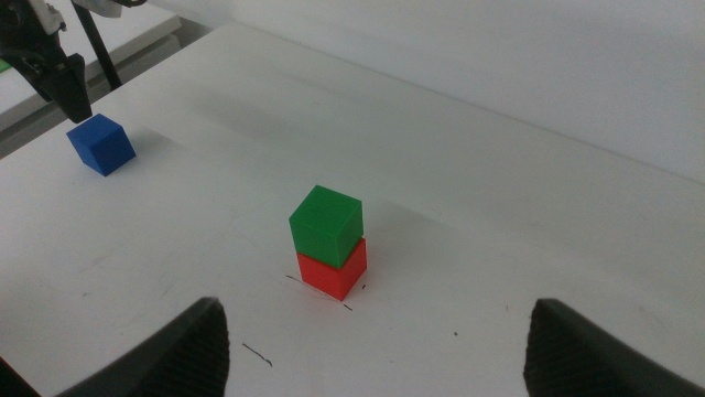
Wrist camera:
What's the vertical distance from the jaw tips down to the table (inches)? 13.4 inches.
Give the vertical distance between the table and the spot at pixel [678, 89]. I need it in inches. 4.4 inches.
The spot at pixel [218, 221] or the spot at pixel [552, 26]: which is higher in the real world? The spot at pixel [552, 26].
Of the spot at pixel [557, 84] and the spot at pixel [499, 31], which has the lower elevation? The spot at pixel [557, 84].
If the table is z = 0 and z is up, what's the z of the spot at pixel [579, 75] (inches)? 3.6 inches.
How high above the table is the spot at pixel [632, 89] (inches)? 3.7 inches.
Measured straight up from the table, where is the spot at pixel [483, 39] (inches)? 4.0 inches.
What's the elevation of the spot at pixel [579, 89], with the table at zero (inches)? 2.9 inches.
